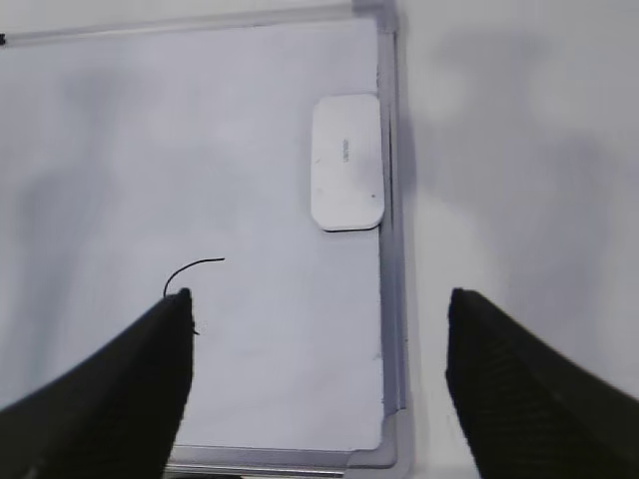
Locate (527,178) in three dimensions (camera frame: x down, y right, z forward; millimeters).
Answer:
(-38, 183, 437)

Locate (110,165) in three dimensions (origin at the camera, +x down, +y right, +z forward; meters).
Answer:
(-0.056, -0.210, 0.489)

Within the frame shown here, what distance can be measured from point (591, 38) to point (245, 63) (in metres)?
0.346

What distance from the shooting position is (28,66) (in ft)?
1.832

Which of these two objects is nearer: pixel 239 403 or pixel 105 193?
pixel 239 403

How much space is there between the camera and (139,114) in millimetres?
507

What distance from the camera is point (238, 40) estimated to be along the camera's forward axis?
52.7 centimetres

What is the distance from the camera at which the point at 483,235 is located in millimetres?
422

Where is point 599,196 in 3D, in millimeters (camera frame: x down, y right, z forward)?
(-22, 238, 424)

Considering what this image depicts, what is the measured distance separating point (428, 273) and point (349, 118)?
16.2 cm

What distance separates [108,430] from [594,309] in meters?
0.401

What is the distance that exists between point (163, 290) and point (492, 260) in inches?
11.21

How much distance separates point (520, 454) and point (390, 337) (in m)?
0.313

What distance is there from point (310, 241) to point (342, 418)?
0.479 feet

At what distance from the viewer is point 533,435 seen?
7.9 centimetres

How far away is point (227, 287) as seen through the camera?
1.398 feet

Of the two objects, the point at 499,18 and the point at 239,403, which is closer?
the point at 239,403

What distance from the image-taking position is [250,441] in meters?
0.374

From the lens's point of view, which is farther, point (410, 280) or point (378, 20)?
point (378, 20)

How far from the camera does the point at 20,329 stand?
0.435 m

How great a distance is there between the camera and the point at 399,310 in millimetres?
400
